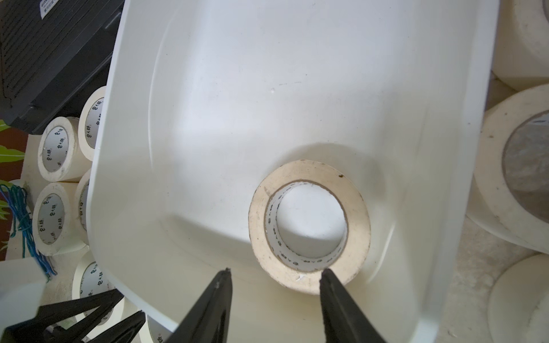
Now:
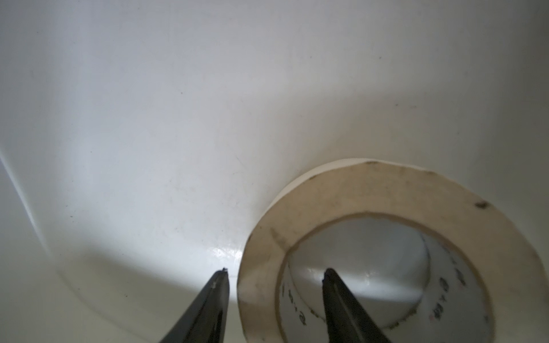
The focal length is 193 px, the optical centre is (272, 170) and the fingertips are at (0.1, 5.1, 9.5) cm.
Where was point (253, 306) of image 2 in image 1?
[254, 222]
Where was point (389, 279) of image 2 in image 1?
[326, 228]
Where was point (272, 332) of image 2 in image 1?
[262, 235]
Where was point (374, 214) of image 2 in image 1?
[303, 180]
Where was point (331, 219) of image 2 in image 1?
[287, 182]
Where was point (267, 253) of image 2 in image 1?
[262, 197]
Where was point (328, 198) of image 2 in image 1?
[286, 174]
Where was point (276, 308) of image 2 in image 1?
[264, 223]
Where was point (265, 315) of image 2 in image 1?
[259, 227]
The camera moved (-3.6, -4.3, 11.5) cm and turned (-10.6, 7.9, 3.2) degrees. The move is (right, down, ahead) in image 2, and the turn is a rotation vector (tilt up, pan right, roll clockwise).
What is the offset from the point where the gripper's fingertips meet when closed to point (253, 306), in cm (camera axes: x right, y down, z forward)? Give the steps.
Match in image 1: (254, 222)
Lens distortion: small
Corrected for the turn = (254, 222) rotated by (10.6, -7.9, -3.2) degrees = (230, 187)
Parallax in y = 187 − 306 = -119 px
Pixels from centre = 187 − 170 = 17 px
Depth = (focal length × move down − pixels from centre × move ahead) ÷ parallax = (193 × (-4.3) − 17 × 11.5) ÷ (-119) = (-829.9 − 195.5) ÷ (-119) = -1025.4 ÷ (-119) = 8.6 cm
Right of the camera ≈ -0.9 cm
Down from the camera ≈ 5.7 cm
Offset = (right, down, depth) − fingertips = (-0.9, 5.7, 8.6) − (0.1, 5.1, 9.5) = (-1.0, 0.6, -0.9) cm
Between the fingers? yes
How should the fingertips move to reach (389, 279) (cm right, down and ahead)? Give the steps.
Match in image 1: (326, 228)
Lens distortion: small
Corrected for the turn = (326, 228) rotated by (10.6, -7.9, -3.2) degrees = (299, 187)
Parallax in y = 187 − 279 = -92 px
Pixels from centre = 187 − 170 = 17 px
Depth = (focal length × move down − pixels from centre × move ahead) ÷ parallax = (193 × (-4.3) − 17 × 11.5) ÷ (-92) = (-829.9 − 195.5) ÷ (-92) = -1025.4 ÷ (-92) = 11.1 cm
Right of the camera ≈ 6.7 cm
Down from the camera ≈ 5.8 cm
Offset = (right, down, depth) − fingertips = (6.7, 5.8, 11.1) − (0.1, 5.1, 9.5) = (6.6, 0.7, 1.6) cm
Between the fingers? no
